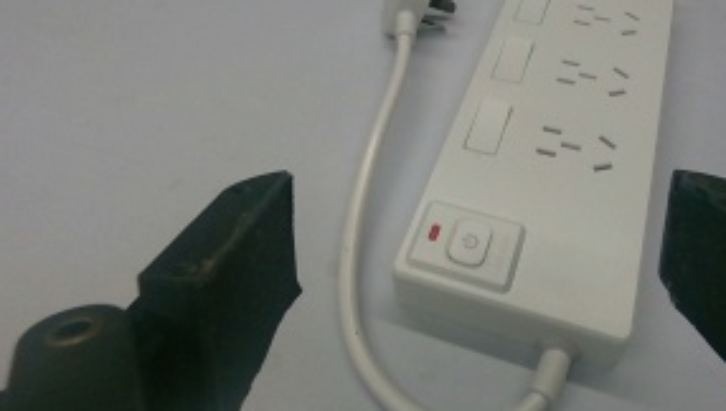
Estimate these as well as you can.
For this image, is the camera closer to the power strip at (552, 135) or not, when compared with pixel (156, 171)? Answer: Yes
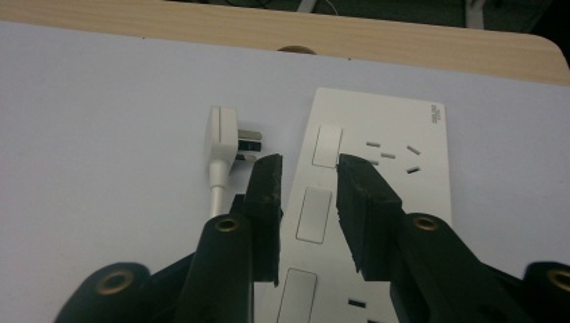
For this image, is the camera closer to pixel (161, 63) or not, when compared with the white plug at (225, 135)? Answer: No
